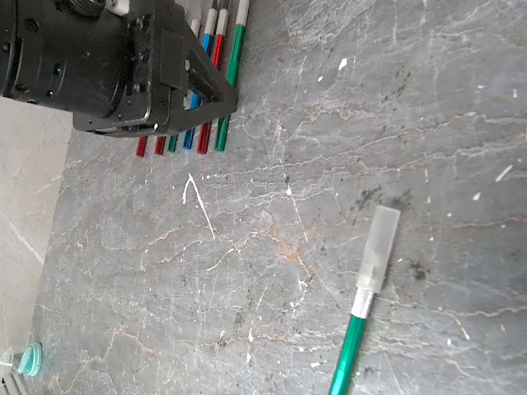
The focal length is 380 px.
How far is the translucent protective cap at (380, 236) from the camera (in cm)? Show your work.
Physical span ≈ 4.0 cm
Opposite edges: (367, 289), (388, 207)
Apparent span = √((388 - 367)² + (289 - 207)²) = 85 px
Depth = focal length × physical span / apparent span = 380 × 4.0 / 85 = 17.9 cm
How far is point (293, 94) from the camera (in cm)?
25.4
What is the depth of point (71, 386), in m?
0.448
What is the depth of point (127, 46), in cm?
21.2
